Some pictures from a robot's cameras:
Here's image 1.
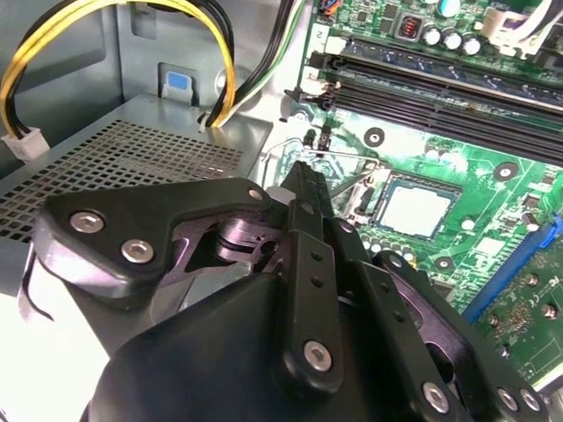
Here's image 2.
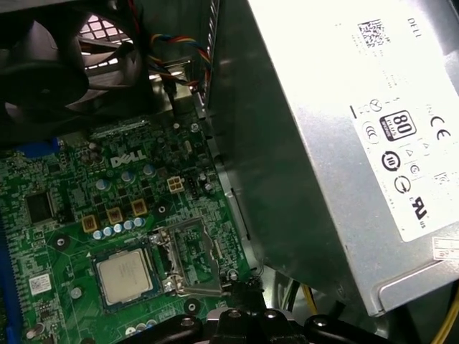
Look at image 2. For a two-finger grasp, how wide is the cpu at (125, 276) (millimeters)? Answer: about 32 millimetres
